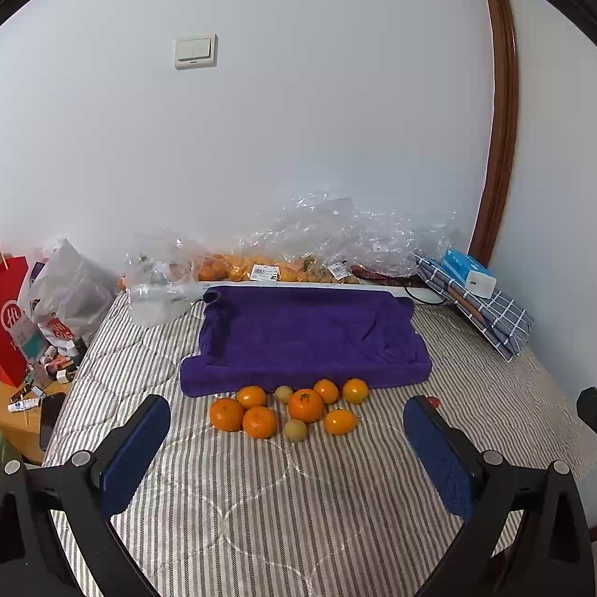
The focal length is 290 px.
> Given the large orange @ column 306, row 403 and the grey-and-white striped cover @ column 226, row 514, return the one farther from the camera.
large orange
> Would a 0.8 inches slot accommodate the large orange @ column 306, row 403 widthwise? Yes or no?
No
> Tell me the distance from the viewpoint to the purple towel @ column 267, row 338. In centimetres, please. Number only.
45.5
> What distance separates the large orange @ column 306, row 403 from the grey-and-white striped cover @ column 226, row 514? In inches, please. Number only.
6.2
